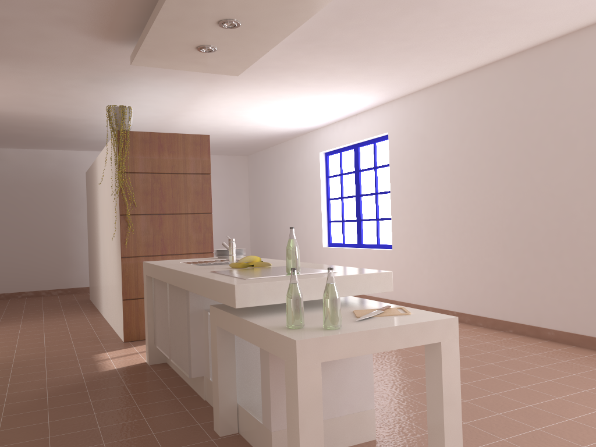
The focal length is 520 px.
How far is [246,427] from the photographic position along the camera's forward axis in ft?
8.25

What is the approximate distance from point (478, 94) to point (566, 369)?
8.78 ft

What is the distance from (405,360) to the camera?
12.7 feet

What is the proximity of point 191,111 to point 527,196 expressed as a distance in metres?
3.97

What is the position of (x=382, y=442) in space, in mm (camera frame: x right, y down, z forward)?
(399, 1036, 2448)

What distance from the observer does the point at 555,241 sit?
428 cm

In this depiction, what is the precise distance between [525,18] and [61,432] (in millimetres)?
4031

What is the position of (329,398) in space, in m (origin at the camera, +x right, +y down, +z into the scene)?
(0.15, 0.81, 2.37)

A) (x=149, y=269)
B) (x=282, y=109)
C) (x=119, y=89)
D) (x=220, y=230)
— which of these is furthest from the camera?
(x=220, y=230)

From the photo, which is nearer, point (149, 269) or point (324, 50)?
point (149, 269)

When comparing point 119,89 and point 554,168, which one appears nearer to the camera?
point 554,168

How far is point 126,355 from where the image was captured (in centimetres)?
433

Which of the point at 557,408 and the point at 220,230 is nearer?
the point at 557,408

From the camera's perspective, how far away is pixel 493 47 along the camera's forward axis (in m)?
4.38

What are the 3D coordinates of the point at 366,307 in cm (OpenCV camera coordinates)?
(32, 39, 243)

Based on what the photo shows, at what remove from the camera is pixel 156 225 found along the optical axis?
16.4ft

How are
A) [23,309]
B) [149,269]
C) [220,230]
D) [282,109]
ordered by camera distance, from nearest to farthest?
[149,269]
[282,109]
[23,309]
[220,230]

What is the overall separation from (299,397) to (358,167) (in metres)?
5.52

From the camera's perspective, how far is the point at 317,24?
3744 millimetres

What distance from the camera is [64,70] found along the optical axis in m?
4.59

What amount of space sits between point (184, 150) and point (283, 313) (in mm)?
3211

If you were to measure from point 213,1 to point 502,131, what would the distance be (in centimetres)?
298

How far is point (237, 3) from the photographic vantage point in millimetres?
3039
